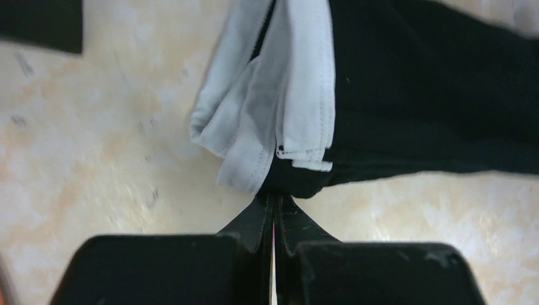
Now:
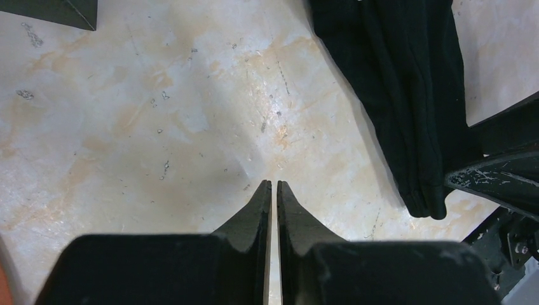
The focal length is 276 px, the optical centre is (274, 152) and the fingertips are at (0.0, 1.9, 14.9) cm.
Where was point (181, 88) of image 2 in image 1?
[170, 110]
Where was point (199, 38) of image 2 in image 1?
[190, 58]
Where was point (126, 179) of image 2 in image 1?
[113, 205]
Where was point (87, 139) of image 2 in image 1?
[75, 164]
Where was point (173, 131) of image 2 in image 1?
[162, 157]
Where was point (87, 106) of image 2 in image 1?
[75, 131]
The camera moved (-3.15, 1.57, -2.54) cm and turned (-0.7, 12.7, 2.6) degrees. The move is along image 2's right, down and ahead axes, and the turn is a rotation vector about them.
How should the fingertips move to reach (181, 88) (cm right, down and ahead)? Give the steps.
In image 1: (170, 110)
Lens distortion: small
With the camera's turn undone = (170, 110) rotated by (0.7, -12.7, -2.6) degrees = (90, 108)
Parallax in x = 90 - 181 = -91 px
Pixels from centre = 90 - 274 = -184 px
Depth = (focal length * move right - pixels from centre * move ahead) / parallax = (276 * (-3.15) - (-184) * (-2.54)) / (-91) = (-869.4 - 467.36) / (-91) = -1336.76 / (-91) = 14.7 cm
Right of the camera = (x - centre x) * depth / focal length = (181 - 274) * 14.7 / 276 = -5.0 cm
Down from the camera = (y - centre y) * depth / focal length = (88 - 152) * 14.7 / 276 = -3.4 cm
Offset = (right, down, depth) - fingertips = (-5.0, -3.4, 14.7) - (0.0, 1.9, 14.9) = (-5.0, -5.3, -0.2) cm
If I closed now, would that point be between the fingertips? no
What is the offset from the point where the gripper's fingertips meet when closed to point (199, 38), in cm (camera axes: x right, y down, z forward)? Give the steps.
In image 1: (190, 58)
Lens distortion: small
With the camera's turn undone = (190, 58) rotated by (0.7, -12.7, -2.6) degrees = (112, 50)
Parallax in x = 112 - 199 = -87 px
Pixels from centre = 112 - 274 = -162 px
Depth = (focal length * move right - pixels from centre * move ahead) / parallax = (276 * (-3.15) - (-162) * (-2.54)) / (-87) = (-869.4 - 411.48) / (-87) = -1280.88 / (-87) = 14.7 cm
Right of the camera = (x - centre x) * depth / focal length = (199 - 274) * 14.7 / 276 = -4.0 cm
Down from the camera = (y - centre y) * depth / focal length = (38 - 152) * 14.7 / 276 = -6.1 cm
Offset = (right, down, depth) - fingertips = (-4.0, -6.1, 14.7) - (0.0, 1.9, 14.9) = (-4.0, -8.0, -0.2) cm
If I closed now, would that point be between the fingertips? no
